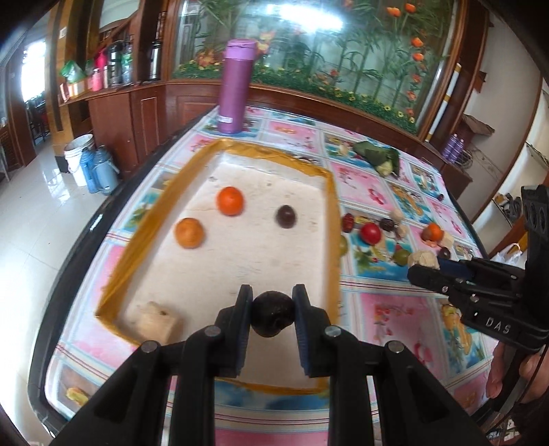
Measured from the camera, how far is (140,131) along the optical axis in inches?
42.61

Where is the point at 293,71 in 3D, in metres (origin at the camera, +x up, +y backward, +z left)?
(1.004, -0.993, -0.134)

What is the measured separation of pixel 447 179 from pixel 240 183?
1638 mm

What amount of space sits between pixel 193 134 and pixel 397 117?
1.38m

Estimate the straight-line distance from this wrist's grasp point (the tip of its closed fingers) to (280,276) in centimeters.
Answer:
8.6

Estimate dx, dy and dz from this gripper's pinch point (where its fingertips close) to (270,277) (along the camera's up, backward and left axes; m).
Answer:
(-0.007, -0.082, 0.000)

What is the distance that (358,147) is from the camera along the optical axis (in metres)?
0.47

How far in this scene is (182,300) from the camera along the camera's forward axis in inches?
6.94

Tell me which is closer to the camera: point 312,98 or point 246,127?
point 246,127

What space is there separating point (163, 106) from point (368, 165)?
1309 mm

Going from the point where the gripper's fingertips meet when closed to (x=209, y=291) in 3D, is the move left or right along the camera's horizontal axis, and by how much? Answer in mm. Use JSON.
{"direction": "left", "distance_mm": 58}

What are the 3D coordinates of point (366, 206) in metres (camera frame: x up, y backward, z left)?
(0.051, -0.335, -0.164)

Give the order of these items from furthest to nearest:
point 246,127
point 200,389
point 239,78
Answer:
point 246,127
point 239,78
point 200,389

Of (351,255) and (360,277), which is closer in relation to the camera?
(360,277)

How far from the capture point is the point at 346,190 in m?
0.35

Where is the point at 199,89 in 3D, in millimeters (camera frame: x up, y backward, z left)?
(898, -1008, 437)

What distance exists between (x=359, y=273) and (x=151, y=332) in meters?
0.23

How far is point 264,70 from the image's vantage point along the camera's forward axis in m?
0.99

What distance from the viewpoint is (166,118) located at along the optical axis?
114.4 centimetres

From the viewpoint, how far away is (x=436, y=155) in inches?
42.55

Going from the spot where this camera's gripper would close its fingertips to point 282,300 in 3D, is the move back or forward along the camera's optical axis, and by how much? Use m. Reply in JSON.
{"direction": "back", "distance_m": 0.023}

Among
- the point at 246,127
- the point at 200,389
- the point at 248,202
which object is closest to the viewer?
the point at 200,389

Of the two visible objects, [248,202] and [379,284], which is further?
[248,202]

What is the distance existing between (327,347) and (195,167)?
24.8cm

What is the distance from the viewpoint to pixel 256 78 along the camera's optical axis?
1.00 metres

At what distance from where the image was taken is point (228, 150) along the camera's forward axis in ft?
0.99

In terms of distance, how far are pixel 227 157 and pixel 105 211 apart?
0.657 feet
